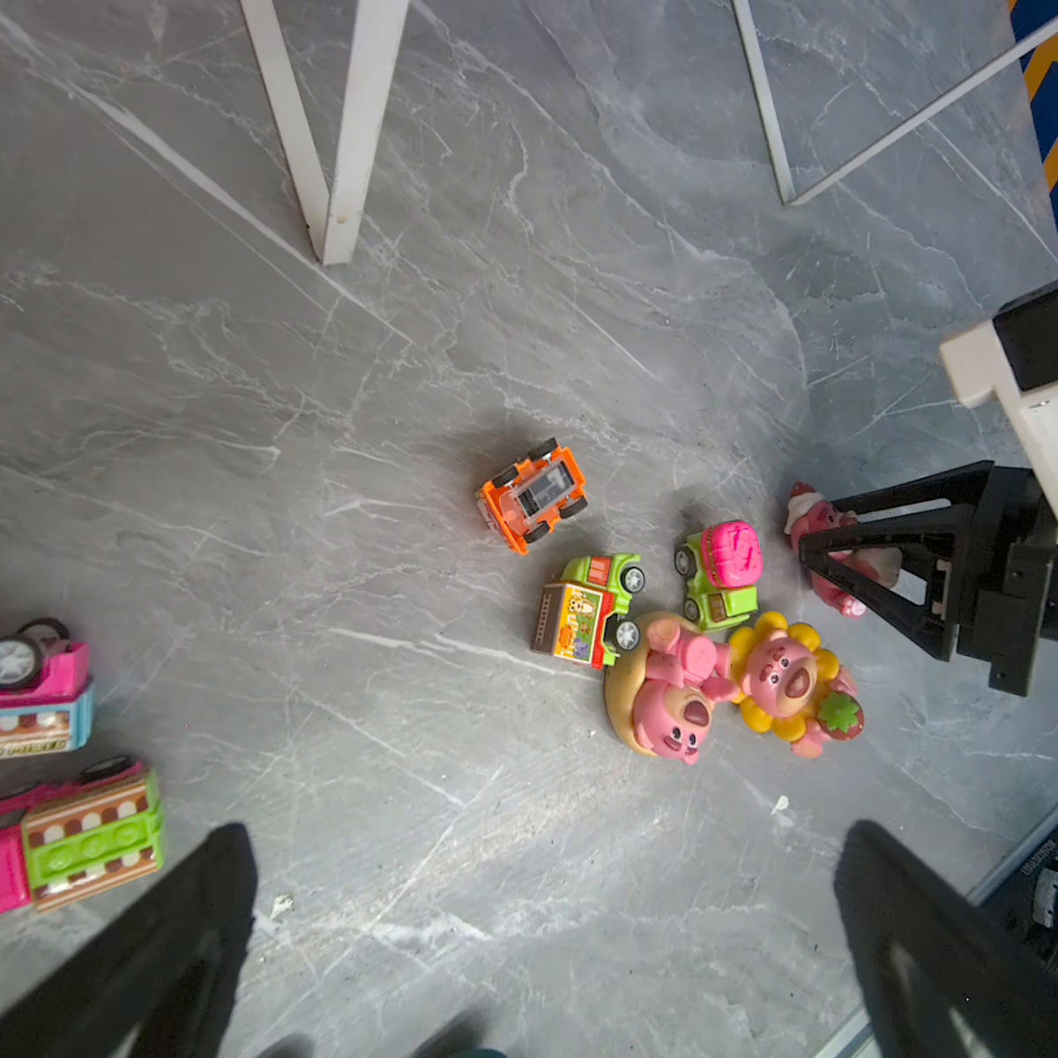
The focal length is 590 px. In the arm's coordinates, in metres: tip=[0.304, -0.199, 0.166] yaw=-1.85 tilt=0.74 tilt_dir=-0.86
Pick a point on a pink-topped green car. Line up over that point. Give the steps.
Pink-topped green car: at (722, 571)
Where the gripper would land: (365, 709)
Offset right in the picture ~ 0.156 m
Offset up in the picture ~ 0.052 m
Picture right, in the arm's axes = (cos(yaw), sin(yaw)) = (cos(-1.85), sin(-1.85)) = (-0.276, -0.961)
Picture up, in the arm's axes = (-sin(yaw), cos(yaw)) = (0.961, -0.276)
Move = offset right * picture right + offset up * picture up = 0.156 * (-0.276, -0.961) + 0.052 * (0.961, -0.276) = (0.007, -0.164) m
New position = tip + move = (0.304, -0.199) + (0.007, -0.164) = (0.311, -0.363) m
Distance to move = sqrt(0.007**2 + (-0.164)**2) = 0.164 m
Already lined up (within 0.02 m)? 0.164 >= 0.02, so no
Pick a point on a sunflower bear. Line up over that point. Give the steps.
Sunflower bear: at (784, 681)
Where the gripper would land: (365, 709)
Offset right in the picture ~ 0.197 m
Offset up in the picture ~ 0.001 m
Picture right, in the arm's axes = (cos(yaw), sin(yaw)) = (cos(-1.85), sin(-1.85)) = (-0.276, -0.961)
Picture up, in the arm's axes = (-sin(yaw), cos(yaw)) = (0.961, -0.276)
Move = offset right * picture right + offset up * picture up = 0.197 * (-0.276, -0.961) + 0.001 * (0.961, -0.276) = (-0.053, -0.190) m
New position = tip + move = (0.304, -0.199) + (-0.053, -0.190) = (0.251, -0.389) m
Distance to move = sqrt((-0.053)**2 + (-0.190)**2) = 0.197 m
Already lined up (within 0.02 m)? 0.197 >= 0.02, so no
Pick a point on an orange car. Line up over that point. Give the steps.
Orange car: at (532, 495)
Where the gripper would land: (365, 709)
Offset right in the picture ~ 0.057 m
Offset up in the picture ~ 0.079 m
Picture right, in the arm's axes = (cos(yaw), sin(yaw)) = (cos(-1.85), sin(-1.85)) = (-0.276, -0.961)
Picture up, in the arm's axes = (-sin(yaw), cos(yaw)) = (0.961, -0.276)
Move = offset right * picture right + offset up * picture up = 0.057 * (-0.276, -0.961) + 0.079 * (0.961, -0.276) = (0.060, -0.077) m
New position = tip + move = (0.304, -0.199) + (0.060, -0.077) = (0.364, -0.276) m
Distance to move = sqrt(0.060**2 + (-0.077)**2) = 0.098 m
Already lined up (within 0.02 m)? 0.098 >= 0.02, so no
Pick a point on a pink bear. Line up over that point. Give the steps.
Pink bear: at (669, 686)
Where the gripper would land: (365, 709)
Offset right in the picture ~ 0.122 m
Offset up in the picture ~ 0.005 m
Picture right, in the arm's axes = (cos(yaw), sin(yaw)) = (cos(-1.85), sin(-1.85)) = (-0.276, -0.961)
Picture up, in the arm's axes = (-sin(yaw), cos(yaw)) = (0.961, -0.276)
Move = offset right * picture right + offset up * picture up = 0.122 * (-0.276, -0.961) + 0.005 * (0.961, -0.276) = (-0.029, -0.119) m
New position = tip + move = (0.304, -0.199) + (-0.029, -0.119) = (0.275, -0.318) m
Distance to move = sqrt((-0.029)**2 + (-0.119)**2) = 0.122 m
Already lined up (within 0.02 m)? 0.122 >= 0.02, so no
